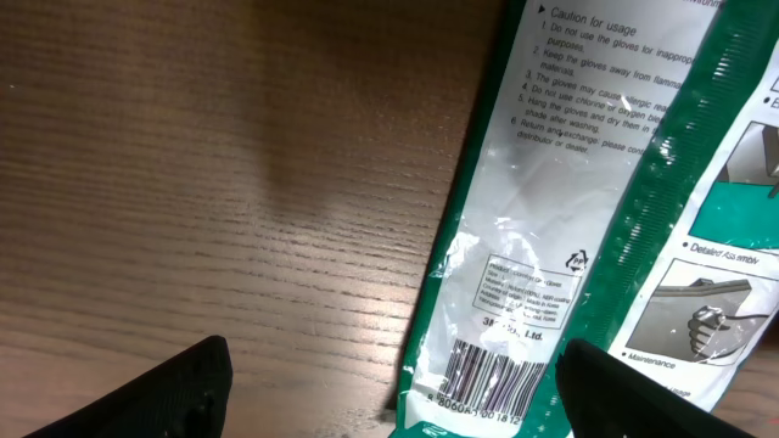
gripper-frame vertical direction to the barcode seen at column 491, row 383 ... down
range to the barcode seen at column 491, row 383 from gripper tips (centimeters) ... 7.5
